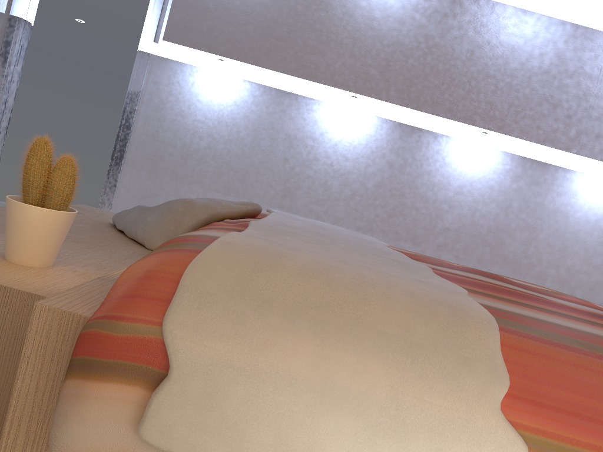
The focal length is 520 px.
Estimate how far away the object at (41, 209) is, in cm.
114.3
